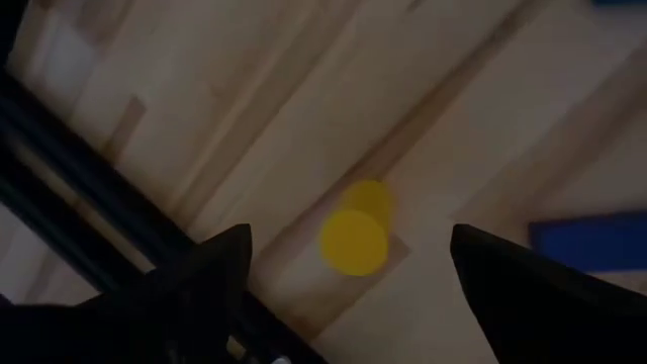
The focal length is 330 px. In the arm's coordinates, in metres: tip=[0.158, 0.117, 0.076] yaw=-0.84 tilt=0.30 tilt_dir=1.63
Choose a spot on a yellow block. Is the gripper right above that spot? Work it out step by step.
Yellow block: at (354, 238)
Going straight down, the gripper lands at: (364, 225)
Gap right in the image ~ -0.004 m
Gap up in the image ~ -0.006 m
Image right, in the arm's axes = (cos(yaw), sin(yaw)) = (cos(-0.84), sin(-0.84)) = (0.667, -0.745)
Image up, in the arm's axes = (-sin(yaw), cos(yaw)) = (0.745, 0.667)
Move = gap right * image right + gap up * image up = -0.004 * (0.667, -0.745) + (-0.006) * (0.745, 0.667) = (-0.007, -0.001) m
Target = tip + move = (0.158, 0.117) + (-0.007, -0.001) = (0.151, 0.116) m
Length of the move = sqrt((-0.007)**2 + (-0.001)**2) = 0.007 m
Lined up (within 0.02 m)? 0.007 < 0.02, so yes
